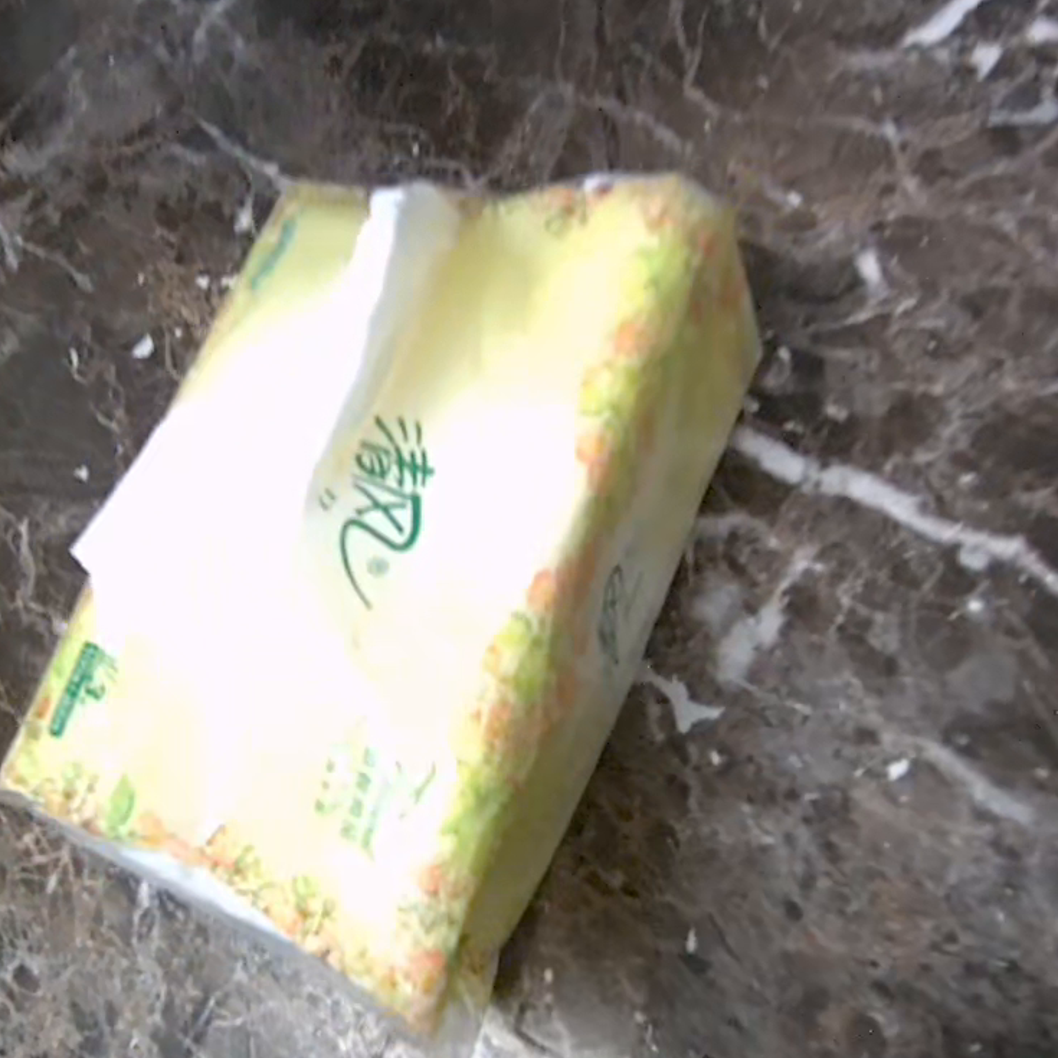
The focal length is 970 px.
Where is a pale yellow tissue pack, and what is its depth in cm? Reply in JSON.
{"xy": [382, 550], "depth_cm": 13.9}
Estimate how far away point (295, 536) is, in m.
0.144
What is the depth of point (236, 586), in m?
0.150
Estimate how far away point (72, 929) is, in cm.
20.7
